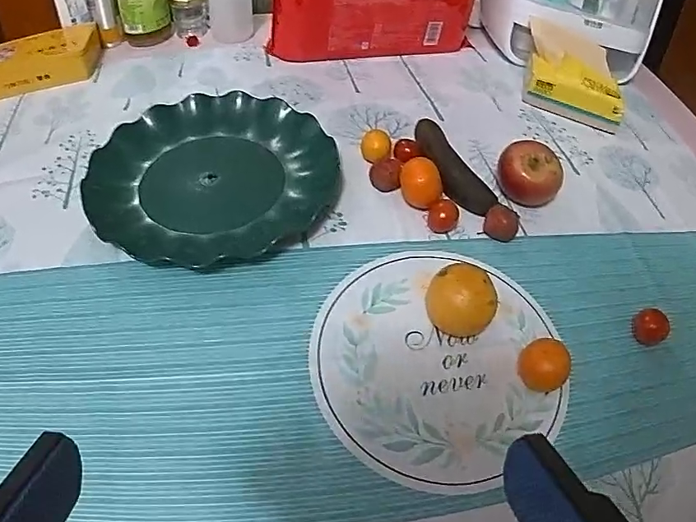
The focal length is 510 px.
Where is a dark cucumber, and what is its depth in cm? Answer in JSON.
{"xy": [455, 176], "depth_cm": 44.7}
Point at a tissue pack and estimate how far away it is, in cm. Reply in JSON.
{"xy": [574, 84], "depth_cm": 52.8}
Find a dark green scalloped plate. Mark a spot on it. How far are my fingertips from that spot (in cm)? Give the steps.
Where the fingertips would meet: pixel (286, 427), depth ≈ 13.1 cm
Dark green scalloped plate: pixel (159, 224), depth ≈ 44.2 cm
Forward = object depth - fingertip depth = 44.2 - 13.1 = 31.1 cm
Right of the fingertips ≈ -11.5 cm
Down from the fingertips ≈ -9.9 cm
Straight-line distance = √(forward² + right² + down²) = √(31.1² + (-11.5)² + (-9.9)²) = 34.6 cm
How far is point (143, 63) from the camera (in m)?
0.634
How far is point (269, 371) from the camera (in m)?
0.362
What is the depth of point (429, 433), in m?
0.333
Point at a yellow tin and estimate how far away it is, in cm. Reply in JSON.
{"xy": [35, 63], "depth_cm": 58.0}
